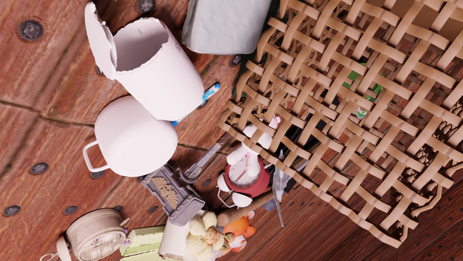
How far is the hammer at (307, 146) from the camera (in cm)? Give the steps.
Edges: (313, 114), (271, 183)
Real size across the view ≈ 17.9 cm
Size in pixels = √((313 - 271)² + (183 - 114)²) = 81 px
Focal length ≈ 330 px
Distance from the camera = focal length × real size / size in pixels = 330 × 17.9 / 81 = 72.9 cm
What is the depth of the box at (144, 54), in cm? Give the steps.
Edges: (85, 7), (200, 104)
Real size across the view ≈ 15.8 cm
Size in pixels = √((200 - 85)² + (104 - 7)²) = 150 px
Distance from the camera = focal length × real size / size in pixels = 330 × 15.8 / 150 = 34.8 cm
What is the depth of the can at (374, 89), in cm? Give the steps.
Edges: (364, 62), (360, 119)
Real size across the view ≈ 12.0 cm
Size in pixels = √((364 - 360)² + (119 - 62)²) = 57 px
Distance from the camera = focal length × real size / size in pixels = 330 × 12.0 / 57 = 69.5 cm
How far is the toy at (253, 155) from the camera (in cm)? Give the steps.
Edges: (274, 115), (250, 176)
Real size across the view ≈ 12.4 cm
Size in pixels = √((274 - 250)² + (176 - 115)²) = 66 px
Distance from the camera = focal length × real size / size in pixels = 330 × 12.4 / 66 = 62.0 cm
